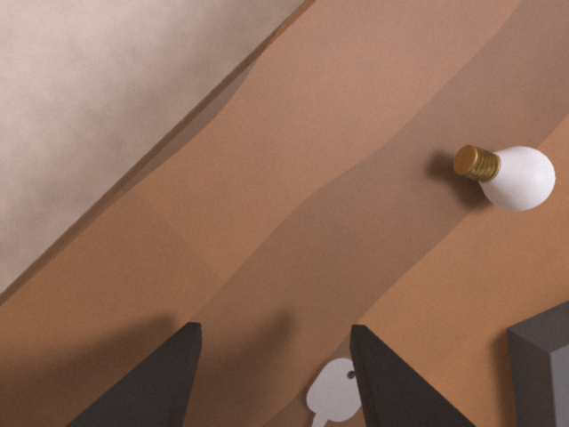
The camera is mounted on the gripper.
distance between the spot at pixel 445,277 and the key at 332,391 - 69 mm
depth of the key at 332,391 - 173 mm
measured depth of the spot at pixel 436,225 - 175 mm
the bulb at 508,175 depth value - 154 mm
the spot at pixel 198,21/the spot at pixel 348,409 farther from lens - the spot at pixel 198,21
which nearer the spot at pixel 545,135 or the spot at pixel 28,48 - the spot at pixel 545,135
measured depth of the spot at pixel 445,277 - 181 mm
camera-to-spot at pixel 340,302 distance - 169 mm
